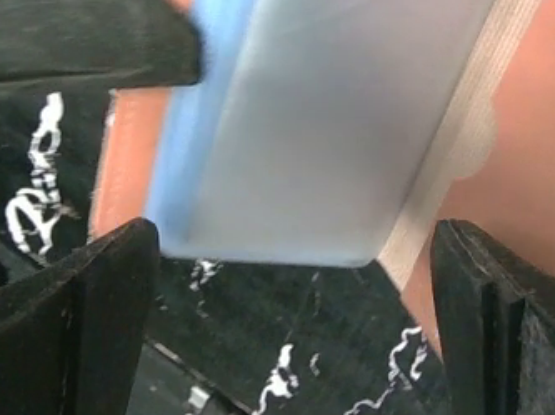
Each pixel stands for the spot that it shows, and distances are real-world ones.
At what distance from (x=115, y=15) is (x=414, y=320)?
0.14 m

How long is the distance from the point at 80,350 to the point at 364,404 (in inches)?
6.28

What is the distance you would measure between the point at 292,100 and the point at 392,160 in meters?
0.03

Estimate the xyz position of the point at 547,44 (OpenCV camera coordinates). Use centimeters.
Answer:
(5.5, -3.3, 12.8)

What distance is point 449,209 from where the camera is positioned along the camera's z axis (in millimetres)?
155

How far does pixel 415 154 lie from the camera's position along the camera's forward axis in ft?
0.51

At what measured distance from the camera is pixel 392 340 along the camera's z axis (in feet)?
0.73

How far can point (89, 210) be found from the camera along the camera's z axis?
0.28m

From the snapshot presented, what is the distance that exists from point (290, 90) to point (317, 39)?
0.01m

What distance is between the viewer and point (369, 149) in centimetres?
15.1

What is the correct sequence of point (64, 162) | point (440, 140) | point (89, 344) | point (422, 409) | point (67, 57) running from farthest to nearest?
point (64, 162), point (422, 409), point (440, 140), point (67, 57), point (89, 344)

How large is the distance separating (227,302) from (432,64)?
0.474 ft

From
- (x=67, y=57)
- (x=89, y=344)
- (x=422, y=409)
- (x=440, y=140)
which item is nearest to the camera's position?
(x=89, y=344)

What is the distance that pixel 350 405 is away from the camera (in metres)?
0.25

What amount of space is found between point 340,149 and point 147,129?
4.4 cm

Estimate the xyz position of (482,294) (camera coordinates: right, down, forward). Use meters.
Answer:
(0.033, 0.014, 0.106)

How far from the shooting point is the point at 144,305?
141mm

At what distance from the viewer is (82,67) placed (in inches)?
5.19

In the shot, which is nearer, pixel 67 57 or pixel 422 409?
pixel 67 57

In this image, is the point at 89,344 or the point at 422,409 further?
the point at 422,409

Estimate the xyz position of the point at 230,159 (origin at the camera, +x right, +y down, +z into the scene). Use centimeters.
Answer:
(-1.0, -1.1, 14.7)

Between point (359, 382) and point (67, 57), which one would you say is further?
point (359, 382)

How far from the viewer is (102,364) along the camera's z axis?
4.47 inches
